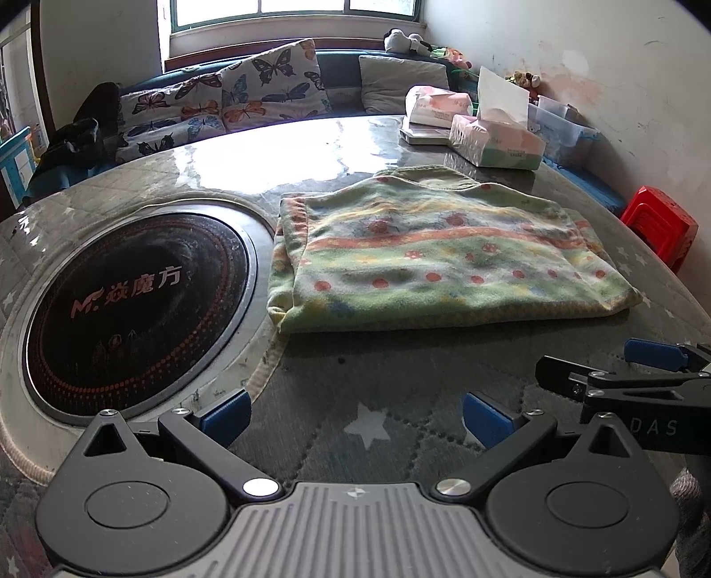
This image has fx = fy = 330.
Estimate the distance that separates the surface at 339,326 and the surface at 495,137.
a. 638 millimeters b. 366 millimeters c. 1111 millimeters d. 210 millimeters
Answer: b
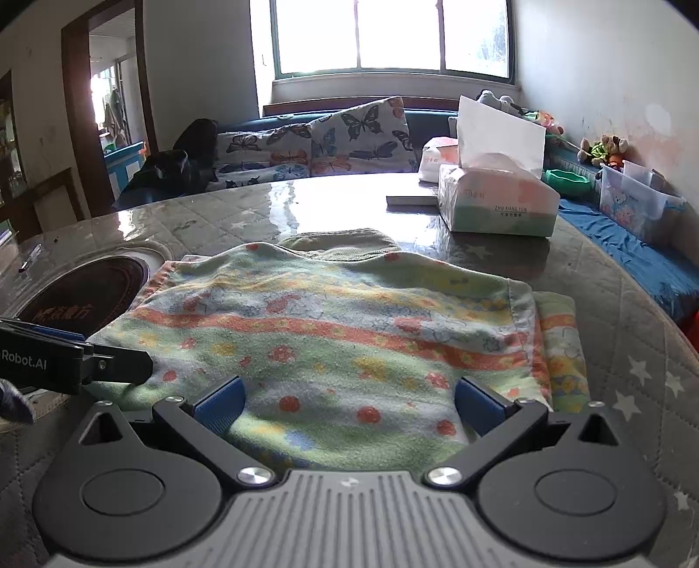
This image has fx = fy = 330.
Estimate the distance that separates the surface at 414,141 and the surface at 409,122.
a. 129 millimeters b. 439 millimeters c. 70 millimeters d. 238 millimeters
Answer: a
